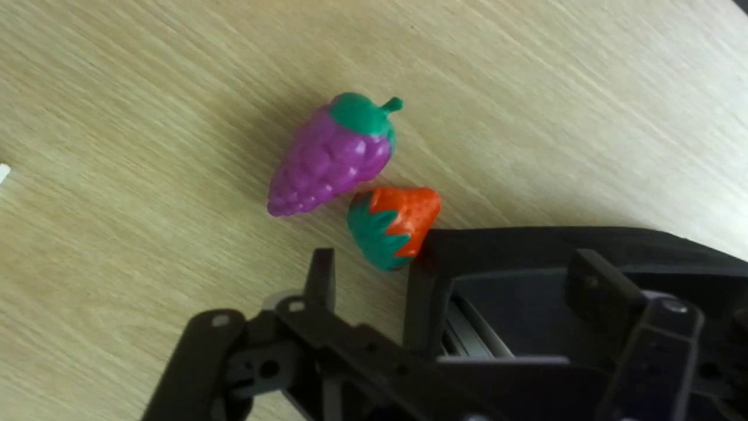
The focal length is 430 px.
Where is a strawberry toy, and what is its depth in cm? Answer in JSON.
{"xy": [403, 220], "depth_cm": 20.4}
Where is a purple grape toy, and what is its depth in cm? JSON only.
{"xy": [328, 155], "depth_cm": 19.1}
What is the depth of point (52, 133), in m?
0.218
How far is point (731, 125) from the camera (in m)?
0.250
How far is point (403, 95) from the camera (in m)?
0.229
